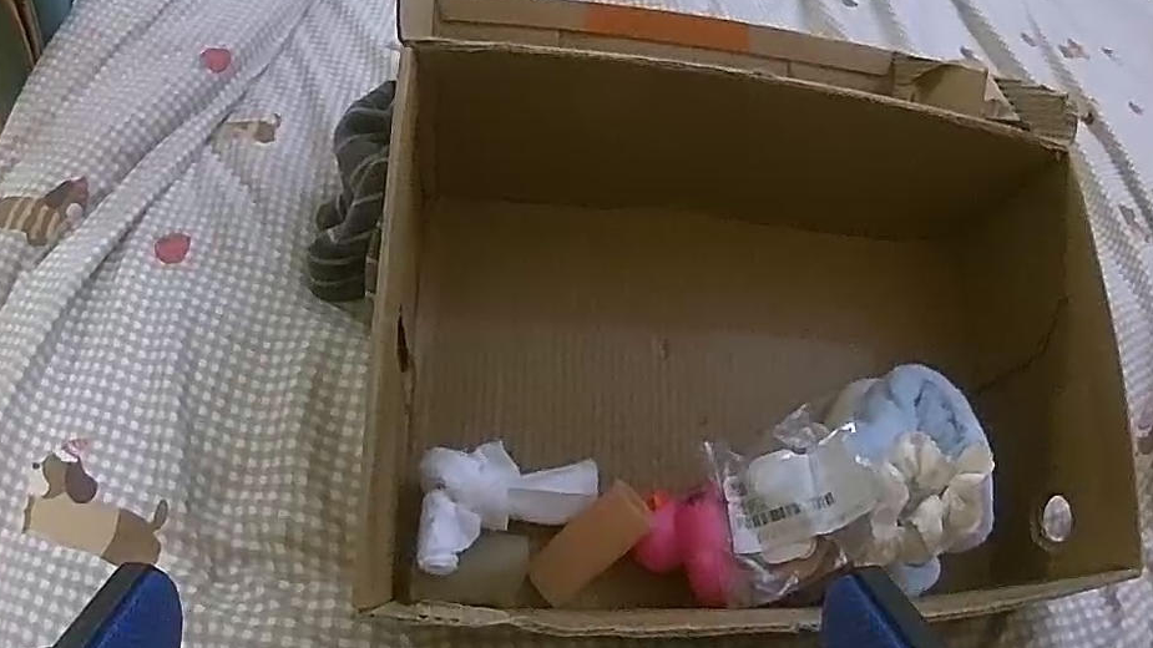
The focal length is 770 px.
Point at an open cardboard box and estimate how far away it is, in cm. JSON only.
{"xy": [635, 142], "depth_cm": 29.4}
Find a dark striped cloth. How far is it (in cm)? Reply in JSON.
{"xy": [353, 198], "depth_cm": 36.9}
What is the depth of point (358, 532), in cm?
19.5
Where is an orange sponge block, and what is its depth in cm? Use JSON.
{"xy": [592, 540], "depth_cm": 27.9}
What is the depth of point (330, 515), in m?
0.292
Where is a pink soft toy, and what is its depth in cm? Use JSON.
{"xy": [683, 536], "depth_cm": 26.8}
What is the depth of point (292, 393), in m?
0.327
